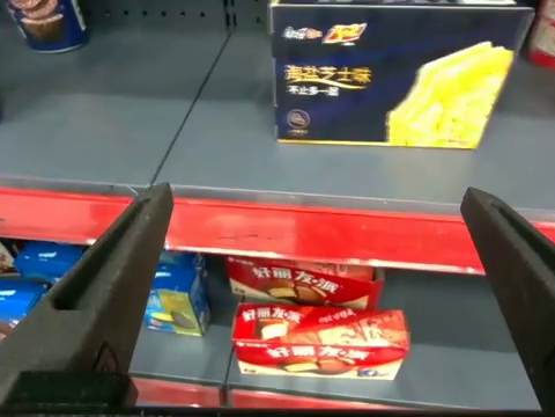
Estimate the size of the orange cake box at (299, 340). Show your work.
Actual size ≈ 22.5 cm
Edges: (233, 337), (408, 345)
Size in pixels = √((408 − 233)² + (345 − 337)²) = 175 px
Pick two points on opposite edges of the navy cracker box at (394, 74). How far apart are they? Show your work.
Actual size ≈ 15.4 cm
Edges: (274, 74), (507, 74)
Size in pixels = 507 − 274 = 233 px
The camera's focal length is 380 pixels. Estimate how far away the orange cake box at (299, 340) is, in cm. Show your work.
Distance from the camera = focal length × actual size / size in pixels = 380 × 22.5 / 175 = 48.9 cm
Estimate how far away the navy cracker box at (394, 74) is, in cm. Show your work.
Distance from the camera = focal length × actual size / size in pixels = 380 × 15.4 / 233 = 25.1 cm
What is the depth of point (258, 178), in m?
0.268
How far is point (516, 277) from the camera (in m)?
0.094
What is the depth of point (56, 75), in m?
0.384
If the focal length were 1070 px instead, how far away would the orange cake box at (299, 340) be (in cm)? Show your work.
Distance from the camera = focal length × actual size / size in pixels = 1070 × 22.5 / 175 = 137.6 cm
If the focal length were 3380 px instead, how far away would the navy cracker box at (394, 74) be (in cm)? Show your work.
Distance from the camera = focal length × actual size / size in pixels = 3380 × 15.4 / 233 = 223.4 cm
